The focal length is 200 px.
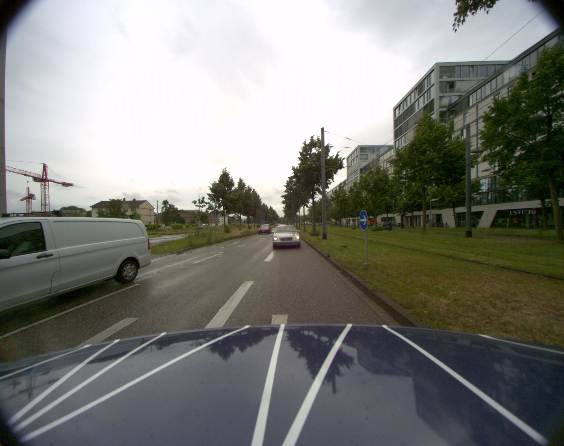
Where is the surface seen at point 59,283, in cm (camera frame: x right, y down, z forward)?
(-451, 118, 400)

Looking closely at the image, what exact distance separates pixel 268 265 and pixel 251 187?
44.0m

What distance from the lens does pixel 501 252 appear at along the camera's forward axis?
8.94 m

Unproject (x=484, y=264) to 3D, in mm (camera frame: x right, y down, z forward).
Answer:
(6650, 1307, 6532)

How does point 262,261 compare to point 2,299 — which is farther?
point 262,261

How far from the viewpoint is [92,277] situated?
4640mm

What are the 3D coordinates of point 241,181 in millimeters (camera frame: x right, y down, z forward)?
(-8593, -9062, 40739)

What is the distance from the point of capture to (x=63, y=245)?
417 cm

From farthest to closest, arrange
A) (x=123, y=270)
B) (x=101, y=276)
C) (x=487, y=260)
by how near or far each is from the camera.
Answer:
(x=487, y=260)
(x=123, y=270)
(x=101, y=276)

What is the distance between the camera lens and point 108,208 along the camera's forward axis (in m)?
68.6

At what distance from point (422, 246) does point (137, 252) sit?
13.6 meters

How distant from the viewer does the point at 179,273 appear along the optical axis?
23.9 feet

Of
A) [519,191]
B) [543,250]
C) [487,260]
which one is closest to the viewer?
[487,260]

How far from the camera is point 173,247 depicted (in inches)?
533

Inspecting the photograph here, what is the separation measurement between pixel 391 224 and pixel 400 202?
1543cm

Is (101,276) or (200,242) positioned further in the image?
(200,242)

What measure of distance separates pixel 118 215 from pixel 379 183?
82940 millimetres

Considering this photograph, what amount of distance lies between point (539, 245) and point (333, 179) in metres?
12.5

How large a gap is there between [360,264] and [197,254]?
959cm

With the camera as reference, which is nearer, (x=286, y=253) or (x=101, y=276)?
(x=101, y=276)

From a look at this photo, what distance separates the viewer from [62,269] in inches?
159

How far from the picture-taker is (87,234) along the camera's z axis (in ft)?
15.4

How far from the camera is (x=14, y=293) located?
11.1 ft
